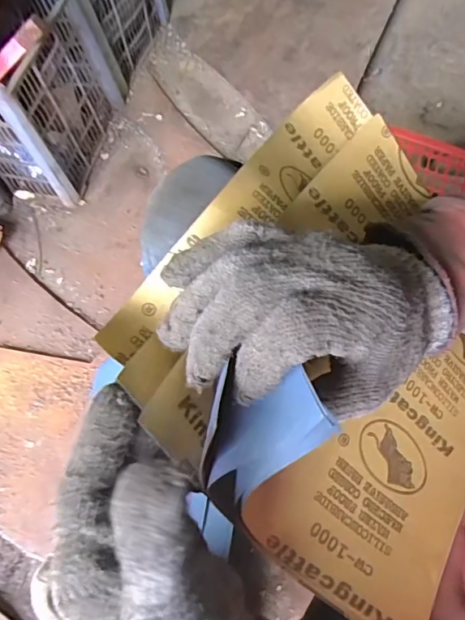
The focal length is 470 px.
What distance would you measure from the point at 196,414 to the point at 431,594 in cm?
18.7

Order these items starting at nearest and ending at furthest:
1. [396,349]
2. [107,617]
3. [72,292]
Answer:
[107,617] < [396,349] < [72,292]

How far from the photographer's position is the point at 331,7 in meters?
1.132

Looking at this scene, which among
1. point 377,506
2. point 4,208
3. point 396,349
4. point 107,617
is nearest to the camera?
point 107,617

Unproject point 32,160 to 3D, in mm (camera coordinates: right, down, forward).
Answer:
(-361, -265, 931)

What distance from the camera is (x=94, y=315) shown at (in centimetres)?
86.5

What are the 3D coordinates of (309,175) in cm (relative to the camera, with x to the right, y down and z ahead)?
(5.9, -9.8, 35.6)

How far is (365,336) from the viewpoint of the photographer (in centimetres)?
21.4

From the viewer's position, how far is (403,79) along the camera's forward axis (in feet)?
3.487

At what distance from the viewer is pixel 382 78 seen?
3.477 feet

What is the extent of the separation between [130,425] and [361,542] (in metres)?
0.167

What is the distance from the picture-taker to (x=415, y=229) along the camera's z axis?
0.295 meters

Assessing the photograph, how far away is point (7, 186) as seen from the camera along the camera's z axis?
98.1 centimetres

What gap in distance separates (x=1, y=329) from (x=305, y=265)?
2.570 feet

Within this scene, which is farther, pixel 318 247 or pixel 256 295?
pixel 318 247

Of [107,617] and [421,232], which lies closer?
[107,617]

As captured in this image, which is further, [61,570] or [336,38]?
[336,38]

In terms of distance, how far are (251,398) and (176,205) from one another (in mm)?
145

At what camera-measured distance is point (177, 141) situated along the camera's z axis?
102.7 centimetres

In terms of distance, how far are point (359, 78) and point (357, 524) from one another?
0.992 meters

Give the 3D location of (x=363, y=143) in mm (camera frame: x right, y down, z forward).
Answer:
(96, -118, 344)

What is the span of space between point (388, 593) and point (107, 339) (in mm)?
228

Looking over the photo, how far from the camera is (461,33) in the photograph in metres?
1.092
